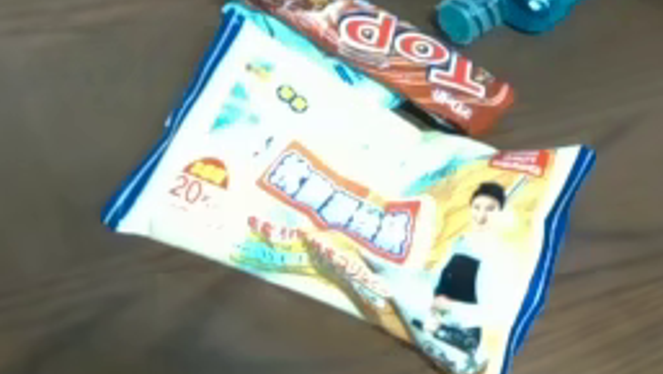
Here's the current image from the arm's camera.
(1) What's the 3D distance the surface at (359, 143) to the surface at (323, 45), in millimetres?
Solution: 66 millimetres
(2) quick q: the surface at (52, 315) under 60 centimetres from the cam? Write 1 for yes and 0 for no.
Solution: 1
